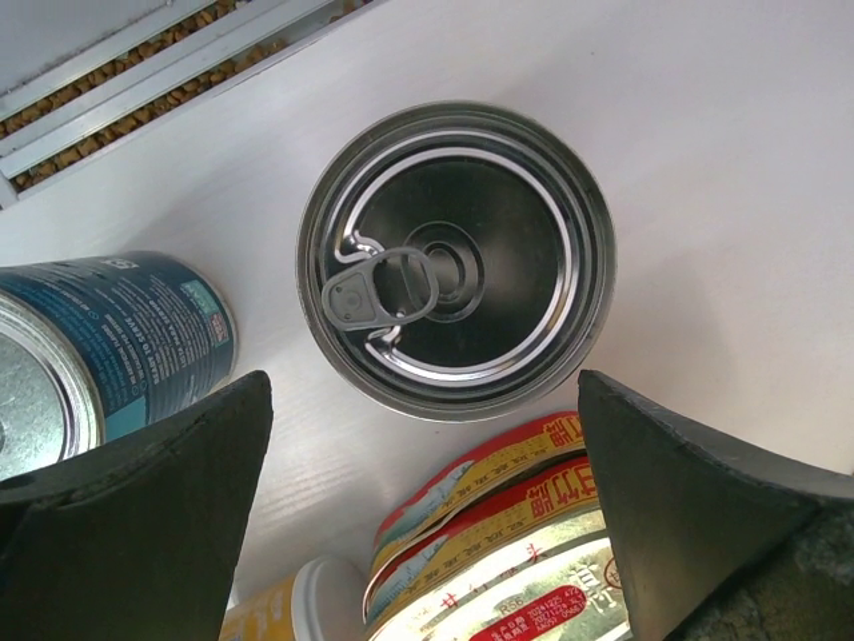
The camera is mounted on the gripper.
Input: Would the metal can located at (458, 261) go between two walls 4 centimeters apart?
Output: No.
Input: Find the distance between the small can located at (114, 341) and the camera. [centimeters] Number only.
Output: 16.2
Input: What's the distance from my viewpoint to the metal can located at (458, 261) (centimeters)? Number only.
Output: 14.4
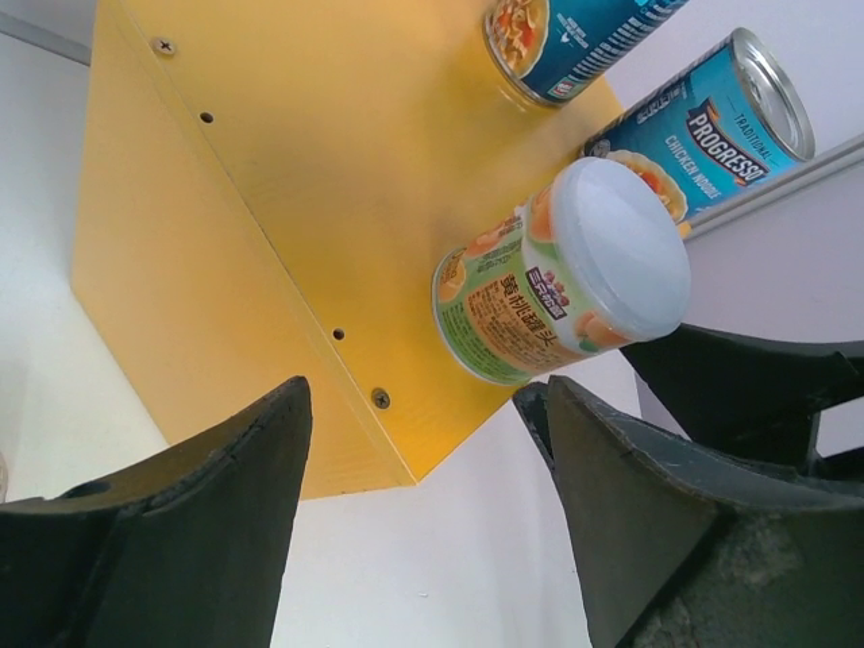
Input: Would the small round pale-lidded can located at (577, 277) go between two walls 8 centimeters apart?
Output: Yes.
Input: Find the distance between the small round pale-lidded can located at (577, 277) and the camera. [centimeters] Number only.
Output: 18.5
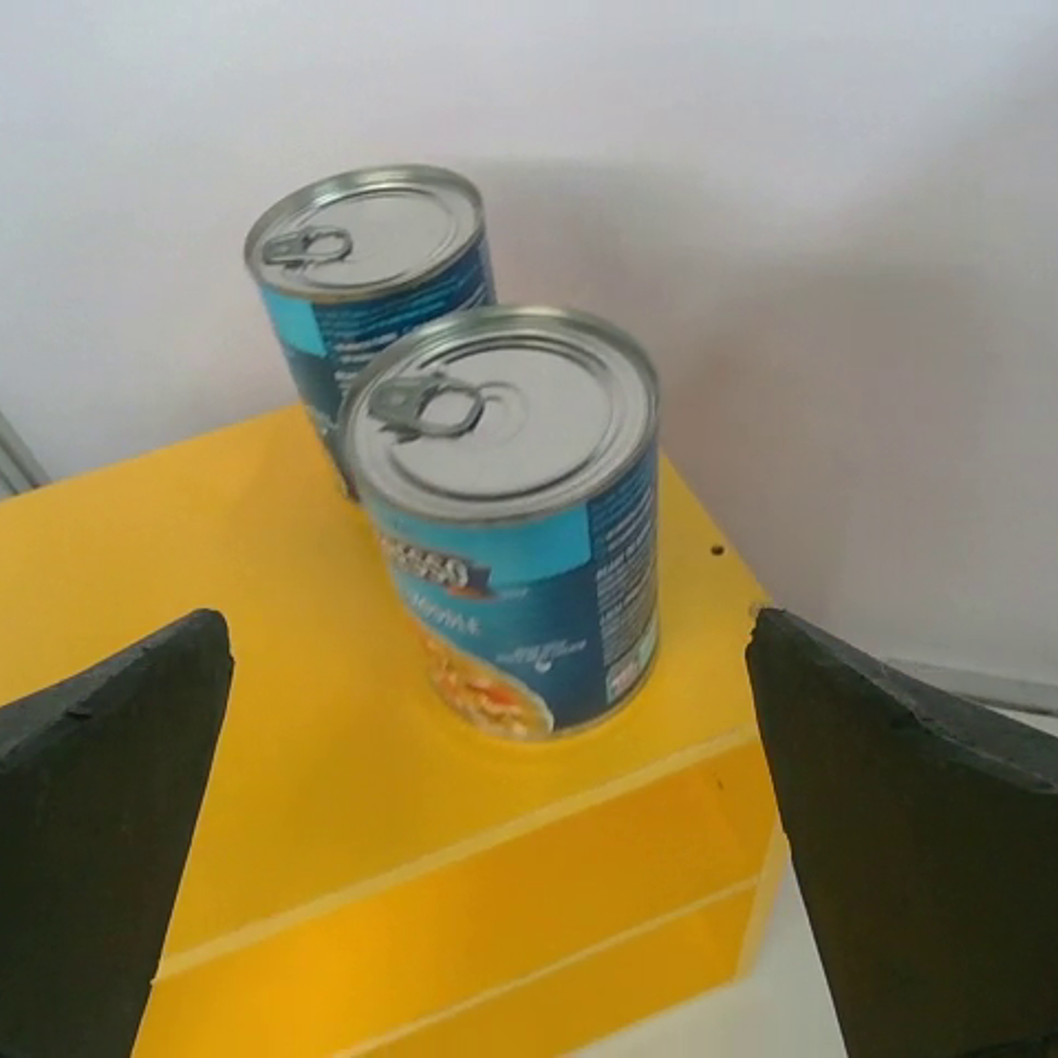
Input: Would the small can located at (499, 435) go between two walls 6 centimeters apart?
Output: No.
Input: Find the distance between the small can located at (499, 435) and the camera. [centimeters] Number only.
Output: 22.6
